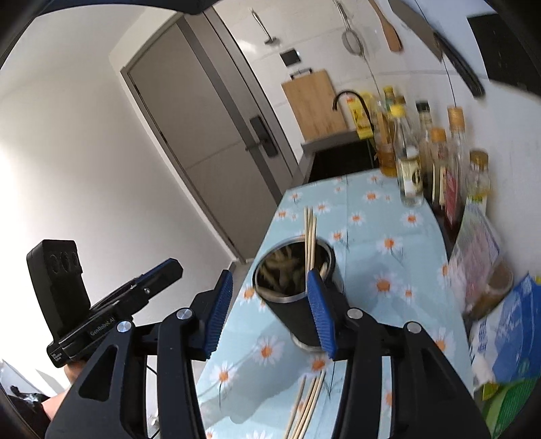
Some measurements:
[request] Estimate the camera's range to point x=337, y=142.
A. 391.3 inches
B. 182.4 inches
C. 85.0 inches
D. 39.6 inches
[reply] D
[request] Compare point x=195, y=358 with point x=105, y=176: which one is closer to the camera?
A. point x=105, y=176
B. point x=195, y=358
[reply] B
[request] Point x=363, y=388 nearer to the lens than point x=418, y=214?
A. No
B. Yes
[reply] B
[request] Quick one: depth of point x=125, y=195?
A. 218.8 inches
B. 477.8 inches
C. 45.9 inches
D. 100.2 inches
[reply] C
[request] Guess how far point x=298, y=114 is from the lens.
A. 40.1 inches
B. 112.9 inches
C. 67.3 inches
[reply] A
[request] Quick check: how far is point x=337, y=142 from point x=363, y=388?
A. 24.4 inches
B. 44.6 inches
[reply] B
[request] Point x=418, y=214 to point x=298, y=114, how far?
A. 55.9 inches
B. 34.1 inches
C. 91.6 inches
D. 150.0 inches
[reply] B
